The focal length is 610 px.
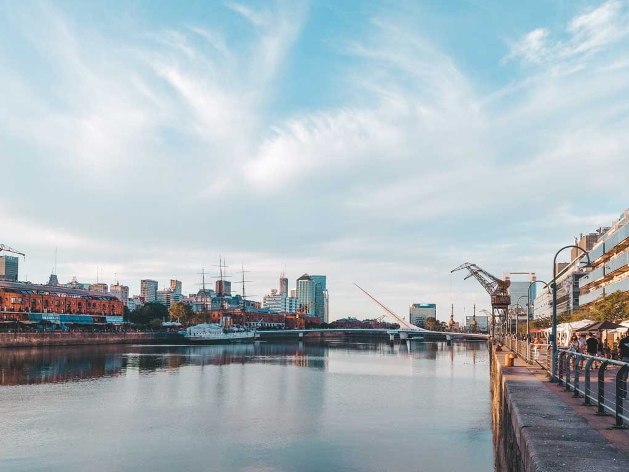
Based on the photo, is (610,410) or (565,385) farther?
(565,385)

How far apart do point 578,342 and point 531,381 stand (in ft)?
50.8

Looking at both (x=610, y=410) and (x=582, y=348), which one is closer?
(x=610, y=410)

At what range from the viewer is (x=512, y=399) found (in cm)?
1990

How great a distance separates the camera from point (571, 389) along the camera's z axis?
22.5 meters

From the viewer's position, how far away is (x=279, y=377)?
195 ft

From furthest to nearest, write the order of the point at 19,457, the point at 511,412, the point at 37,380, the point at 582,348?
the point at 37,380 → the point at 582,348 → the point at 19,457 → the point at 511,412

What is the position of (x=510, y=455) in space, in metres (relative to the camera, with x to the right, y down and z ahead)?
(5.93, 6.68, 18.96)

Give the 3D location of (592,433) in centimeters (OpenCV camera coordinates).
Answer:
(612, 436, 1383)

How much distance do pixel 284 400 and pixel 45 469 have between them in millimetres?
21212

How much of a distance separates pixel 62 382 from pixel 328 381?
2282 centimetres

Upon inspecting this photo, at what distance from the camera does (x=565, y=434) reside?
13.7 meters

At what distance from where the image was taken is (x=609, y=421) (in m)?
15.4

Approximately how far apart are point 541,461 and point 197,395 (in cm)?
3436

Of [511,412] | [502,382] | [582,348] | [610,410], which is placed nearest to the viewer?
[610,410]

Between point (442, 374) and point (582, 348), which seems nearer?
point (582, 348)

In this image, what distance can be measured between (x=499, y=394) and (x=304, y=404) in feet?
41.5

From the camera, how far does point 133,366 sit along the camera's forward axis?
2705 inches

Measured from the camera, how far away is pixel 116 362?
7627cm

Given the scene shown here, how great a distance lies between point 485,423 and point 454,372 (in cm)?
3872

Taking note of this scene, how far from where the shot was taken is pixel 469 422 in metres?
33.3

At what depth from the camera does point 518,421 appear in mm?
16046

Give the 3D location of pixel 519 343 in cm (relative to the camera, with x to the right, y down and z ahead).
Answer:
(1865, 976, 5676)
